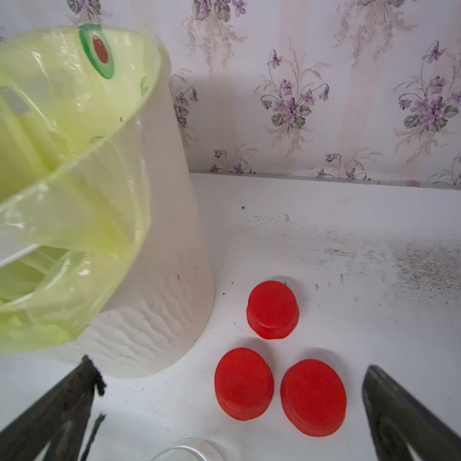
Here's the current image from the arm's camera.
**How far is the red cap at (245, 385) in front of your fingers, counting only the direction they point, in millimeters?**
132

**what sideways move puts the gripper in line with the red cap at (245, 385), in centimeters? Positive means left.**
-2.0

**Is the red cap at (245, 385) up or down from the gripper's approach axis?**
down

